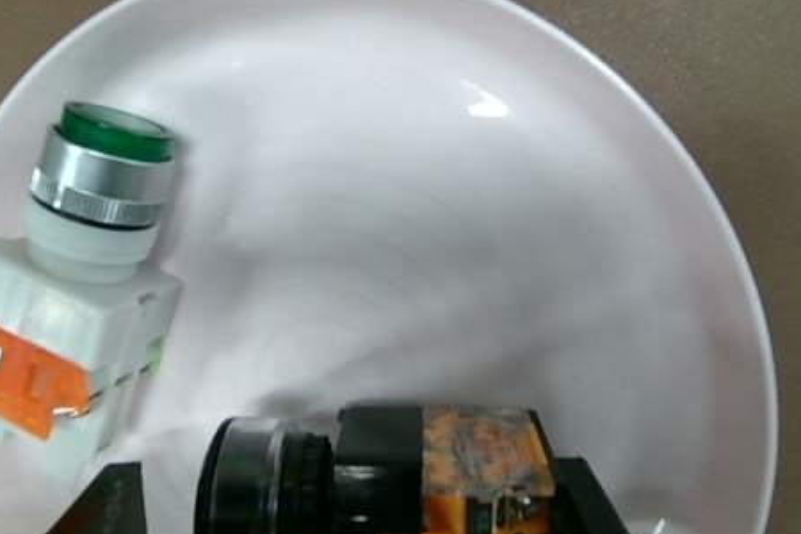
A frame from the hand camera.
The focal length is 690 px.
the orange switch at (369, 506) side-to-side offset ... 6 millimetres right.
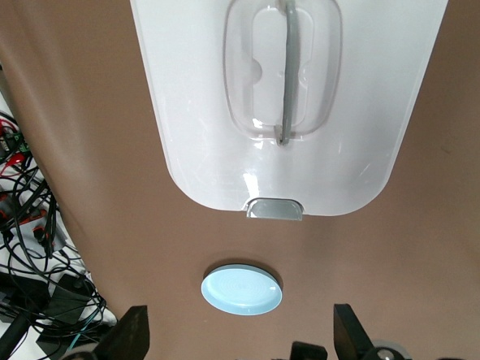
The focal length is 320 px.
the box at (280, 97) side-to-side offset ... 29 millimetres right.
